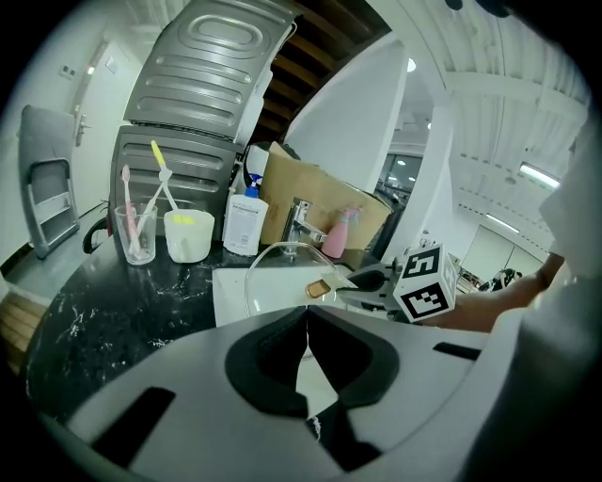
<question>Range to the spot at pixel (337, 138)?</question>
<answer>44.8 inches.</answer>
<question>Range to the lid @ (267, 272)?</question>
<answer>13.8 inches.</answer>
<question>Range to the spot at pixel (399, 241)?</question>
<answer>55.9 inches.</answer>
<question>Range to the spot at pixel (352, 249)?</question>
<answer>28.4 inches.</answer>
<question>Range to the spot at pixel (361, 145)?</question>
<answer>36.5 inches.</answer>
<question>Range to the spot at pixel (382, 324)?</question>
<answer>2.5 inches.</answer>
